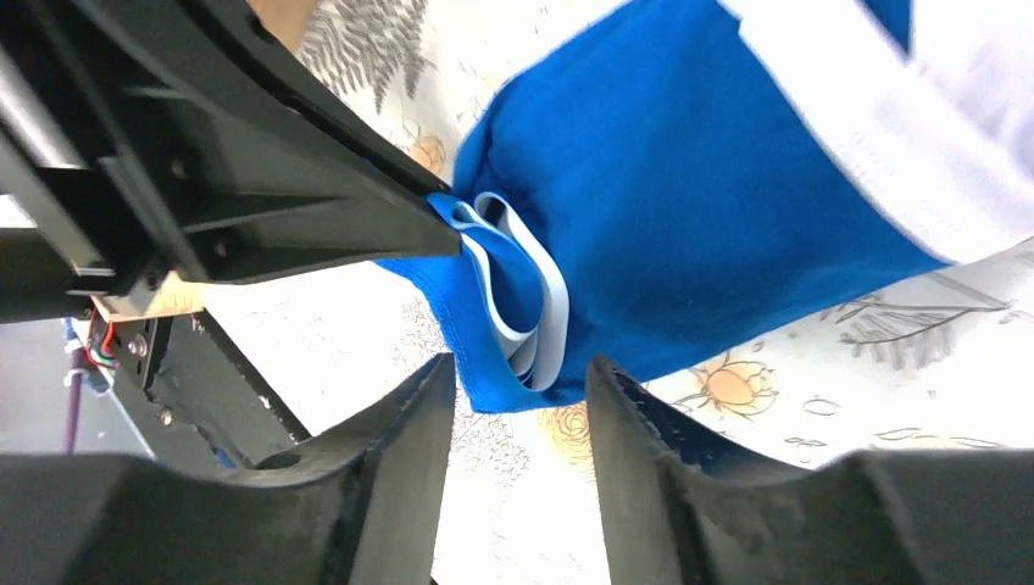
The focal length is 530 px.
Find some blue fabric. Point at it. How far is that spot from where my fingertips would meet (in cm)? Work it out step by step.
Where the fingertips would meet: at (519, 363), depth ≈ 14.9 cm
Blue fabric: at (662, 171), depth ≈ 13.7 cm
Forward = object depth − fingertip depth = 13.7 − 14.9 = -1.2 cm
Right of the fingertips ≈ 3.7 cm
Down from the fingertips ≈ -5.1 cm
Distance = √(forward² + right² + down²) = √((-1.2)² + 3.7² + (-5.1)²) = 6.4 cm
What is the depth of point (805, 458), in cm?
14.4
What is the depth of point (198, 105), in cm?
12.9
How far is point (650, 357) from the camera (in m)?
0.16
